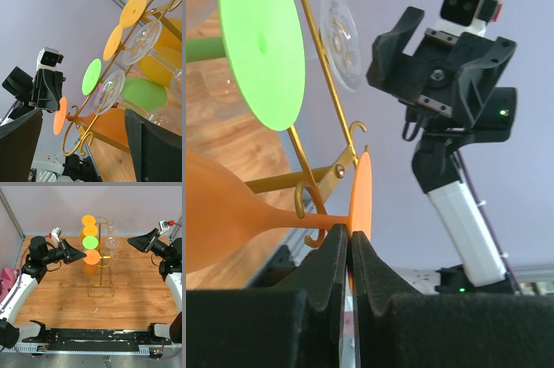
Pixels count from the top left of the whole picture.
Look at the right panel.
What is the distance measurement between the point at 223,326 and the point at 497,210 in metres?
0.86

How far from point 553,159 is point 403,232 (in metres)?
0.40

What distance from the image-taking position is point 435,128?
0.46 m

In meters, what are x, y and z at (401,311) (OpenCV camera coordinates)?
(0.003, 0.013, 0.033)

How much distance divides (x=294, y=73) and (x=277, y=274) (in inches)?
22.36

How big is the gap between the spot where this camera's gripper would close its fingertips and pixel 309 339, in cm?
10.7

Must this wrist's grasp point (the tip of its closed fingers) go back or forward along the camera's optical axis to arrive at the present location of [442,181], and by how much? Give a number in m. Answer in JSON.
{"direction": "forward", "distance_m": 0.326}

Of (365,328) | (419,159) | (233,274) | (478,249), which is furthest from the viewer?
(233,274)

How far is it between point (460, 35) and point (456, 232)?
10.72 inches

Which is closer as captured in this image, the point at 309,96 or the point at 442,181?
the point at 442,181

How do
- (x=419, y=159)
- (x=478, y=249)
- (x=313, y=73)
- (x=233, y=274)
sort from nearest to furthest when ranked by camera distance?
(x=419, y=159), (x=478, y=249), (x=233, y=274), (x=313, y=73)

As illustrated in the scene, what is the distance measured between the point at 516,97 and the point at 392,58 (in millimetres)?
176

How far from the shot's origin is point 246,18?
12.9 cm

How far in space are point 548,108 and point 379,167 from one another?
0.40m

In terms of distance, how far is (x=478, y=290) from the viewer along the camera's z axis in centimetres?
53.7

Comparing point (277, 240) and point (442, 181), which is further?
point (277, 240)

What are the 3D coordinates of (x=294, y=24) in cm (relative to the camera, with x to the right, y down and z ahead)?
(-4.0, -8.3, 17.1)

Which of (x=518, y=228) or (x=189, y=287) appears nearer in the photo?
(x=189, y=287)

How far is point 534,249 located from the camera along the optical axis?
0.85m

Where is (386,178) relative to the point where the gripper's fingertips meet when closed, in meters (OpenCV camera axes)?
(0.051, -0.033, 0.717)

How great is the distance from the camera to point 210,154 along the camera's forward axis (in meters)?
0.56

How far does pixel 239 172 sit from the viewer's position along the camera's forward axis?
2.049 feet

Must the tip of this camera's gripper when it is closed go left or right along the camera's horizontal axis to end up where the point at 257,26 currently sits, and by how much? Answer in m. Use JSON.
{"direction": "left", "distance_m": 0.037}

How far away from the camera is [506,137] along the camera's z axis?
447 mm

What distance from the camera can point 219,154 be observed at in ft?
1.91

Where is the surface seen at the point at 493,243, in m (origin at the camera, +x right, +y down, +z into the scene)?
(0.186, 0.090, 0.513)

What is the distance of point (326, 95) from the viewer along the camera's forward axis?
0.81 m
